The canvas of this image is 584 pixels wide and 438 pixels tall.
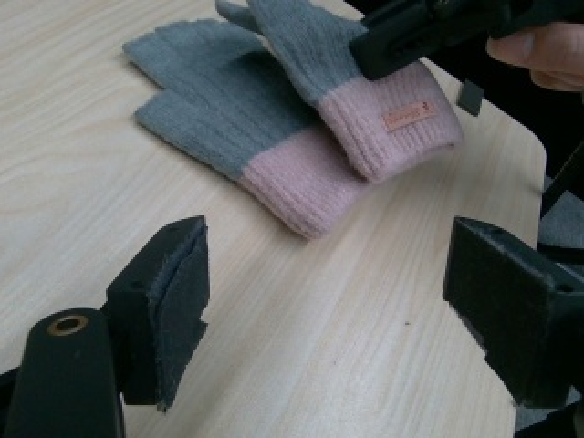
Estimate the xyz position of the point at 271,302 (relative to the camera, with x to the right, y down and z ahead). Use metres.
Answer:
(-0.009, 0.038, 0.180)

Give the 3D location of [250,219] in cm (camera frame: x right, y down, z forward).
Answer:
(-2.1, 0.0, 20.0)

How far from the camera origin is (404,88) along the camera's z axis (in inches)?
8.51

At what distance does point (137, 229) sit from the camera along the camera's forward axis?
17.7 cm

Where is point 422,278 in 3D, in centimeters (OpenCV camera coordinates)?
(7.2, 3.3, 21.8)

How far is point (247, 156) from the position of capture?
200mm

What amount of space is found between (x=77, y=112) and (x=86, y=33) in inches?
2.45

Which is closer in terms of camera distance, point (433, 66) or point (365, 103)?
point (365, 103)

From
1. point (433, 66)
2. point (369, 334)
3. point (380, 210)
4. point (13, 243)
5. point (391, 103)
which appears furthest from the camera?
point (433, 66)

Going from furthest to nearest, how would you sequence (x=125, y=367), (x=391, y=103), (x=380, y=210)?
(x=380, y=210) → (x=391, y=103) → (x=125, y=367)

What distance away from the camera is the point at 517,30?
0.533 ft

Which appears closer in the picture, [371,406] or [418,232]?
[371,406]

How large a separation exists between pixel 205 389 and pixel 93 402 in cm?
10.9

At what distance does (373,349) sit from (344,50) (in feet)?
0.500

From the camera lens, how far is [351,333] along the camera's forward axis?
7.32 inches

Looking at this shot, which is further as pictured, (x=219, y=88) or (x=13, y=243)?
(x=219, y=88)

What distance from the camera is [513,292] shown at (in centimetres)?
7.7

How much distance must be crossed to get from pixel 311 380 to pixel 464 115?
25.9 cm

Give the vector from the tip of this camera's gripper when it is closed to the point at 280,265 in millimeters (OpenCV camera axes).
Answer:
(-16, 15, 78)

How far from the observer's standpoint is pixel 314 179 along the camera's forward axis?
20.3 centimetres

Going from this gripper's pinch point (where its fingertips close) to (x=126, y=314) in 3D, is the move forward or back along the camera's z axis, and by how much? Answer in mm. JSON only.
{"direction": "back", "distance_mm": 44}

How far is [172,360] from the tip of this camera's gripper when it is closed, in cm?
5.3

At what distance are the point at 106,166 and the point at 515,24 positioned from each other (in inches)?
7.45

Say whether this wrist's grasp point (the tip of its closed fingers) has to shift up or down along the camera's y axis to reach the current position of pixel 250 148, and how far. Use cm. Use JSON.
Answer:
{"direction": "up", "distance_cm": 4.4}

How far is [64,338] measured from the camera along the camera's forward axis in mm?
63

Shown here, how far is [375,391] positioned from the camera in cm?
17.5

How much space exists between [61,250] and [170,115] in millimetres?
86
